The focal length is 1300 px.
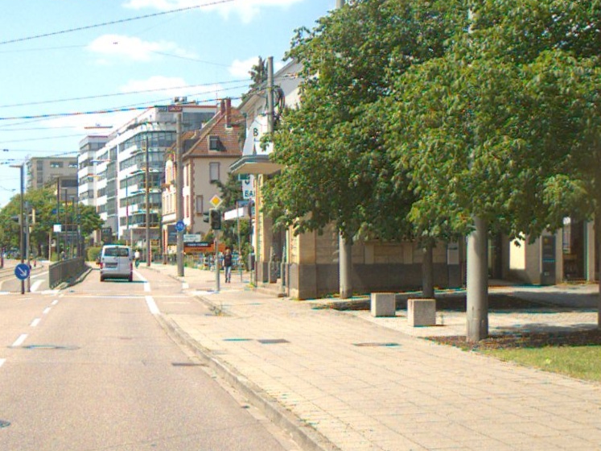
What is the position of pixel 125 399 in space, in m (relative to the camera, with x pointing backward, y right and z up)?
(-14.09, -1.91, -1.81)

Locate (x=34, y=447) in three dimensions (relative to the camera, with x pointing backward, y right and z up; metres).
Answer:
(-10.29, -2.13, -1.71)

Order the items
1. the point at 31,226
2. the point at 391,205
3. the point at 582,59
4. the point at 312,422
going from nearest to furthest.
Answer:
1. the point at 312,422
2. the point at 582,59
3. the point at 391,205
4. the point at 31,226

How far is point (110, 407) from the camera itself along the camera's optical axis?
13116 millimetres

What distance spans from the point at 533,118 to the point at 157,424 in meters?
10.2

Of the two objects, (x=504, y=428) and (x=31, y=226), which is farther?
(x=31, y=226)

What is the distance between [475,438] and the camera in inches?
396

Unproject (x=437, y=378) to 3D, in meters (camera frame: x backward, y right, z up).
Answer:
(-14.84, 1.52, -1.64)

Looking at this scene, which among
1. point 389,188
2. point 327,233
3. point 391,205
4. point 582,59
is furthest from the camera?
point 327,233

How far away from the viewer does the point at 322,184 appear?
3516 cm

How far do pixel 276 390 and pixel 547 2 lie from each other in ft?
29.6

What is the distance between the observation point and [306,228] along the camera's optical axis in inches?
1364

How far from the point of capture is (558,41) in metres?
21.4

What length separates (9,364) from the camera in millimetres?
18155

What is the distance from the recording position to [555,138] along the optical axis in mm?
21843

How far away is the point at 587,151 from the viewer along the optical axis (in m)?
20.8

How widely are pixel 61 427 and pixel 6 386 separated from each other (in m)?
3.75

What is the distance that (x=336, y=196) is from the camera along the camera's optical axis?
3302cm

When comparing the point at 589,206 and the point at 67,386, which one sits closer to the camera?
the point at 67,386

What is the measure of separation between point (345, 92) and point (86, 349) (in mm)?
15580

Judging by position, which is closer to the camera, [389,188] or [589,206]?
[589,206]

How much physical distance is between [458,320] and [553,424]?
16.7 meters

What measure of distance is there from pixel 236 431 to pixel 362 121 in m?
20.9
